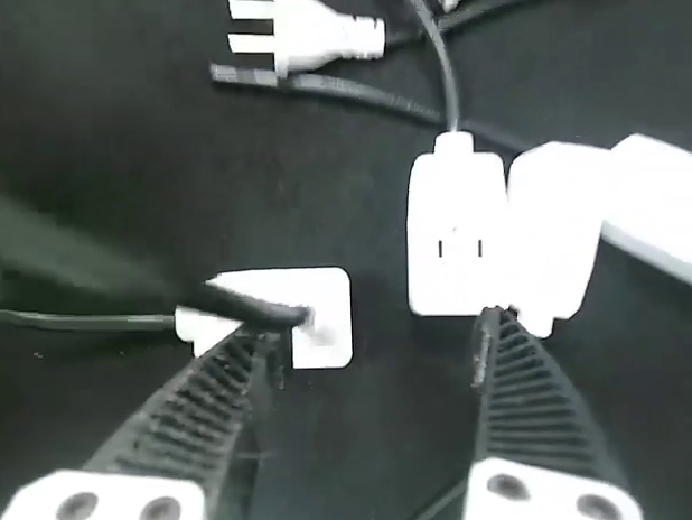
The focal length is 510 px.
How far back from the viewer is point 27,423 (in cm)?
17.2

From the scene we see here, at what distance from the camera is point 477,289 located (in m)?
0.153

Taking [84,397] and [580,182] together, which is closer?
[580,182]

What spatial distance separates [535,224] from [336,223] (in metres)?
0.064

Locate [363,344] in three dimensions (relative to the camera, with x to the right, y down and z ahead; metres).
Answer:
(0.006, 0.029, 0.173)

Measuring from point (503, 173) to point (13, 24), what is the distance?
0.180 metres

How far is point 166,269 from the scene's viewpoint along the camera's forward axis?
17.5cm

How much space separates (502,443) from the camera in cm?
8.8

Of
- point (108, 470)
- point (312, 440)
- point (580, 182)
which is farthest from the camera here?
point (312, 440)

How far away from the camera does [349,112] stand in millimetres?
178

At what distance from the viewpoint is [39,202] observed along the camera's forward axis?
0.176m

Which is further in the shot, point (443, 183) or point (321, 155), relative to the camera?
point (321, 155)

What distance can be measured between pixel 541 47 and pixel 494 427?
0.142 m

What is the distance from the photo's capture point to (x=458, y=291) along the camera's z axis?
15.3 centimetres

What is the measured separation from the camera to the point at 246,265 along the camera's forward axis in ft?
0.573

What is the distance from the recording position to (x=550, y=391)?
0.099m

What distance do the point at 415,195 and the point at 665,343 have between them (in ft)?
0.325

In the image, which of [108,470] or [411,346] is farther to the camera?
[411,346]

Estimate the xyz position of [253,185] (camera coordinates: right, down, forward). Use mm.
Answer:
(-32, -26, 177)

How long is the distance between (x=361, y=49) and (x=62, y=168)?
0.112 meters

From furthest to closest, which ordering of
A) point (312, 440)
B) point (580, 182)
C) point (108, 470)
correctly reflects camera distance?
point (312, 440) > point (580, 182) > point (108, 470)

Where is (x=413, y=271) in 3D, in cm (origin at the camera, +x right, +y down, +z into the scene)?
(2.1, 0.4, 15.4)

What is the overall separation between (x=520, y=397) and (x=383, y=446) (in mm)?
83
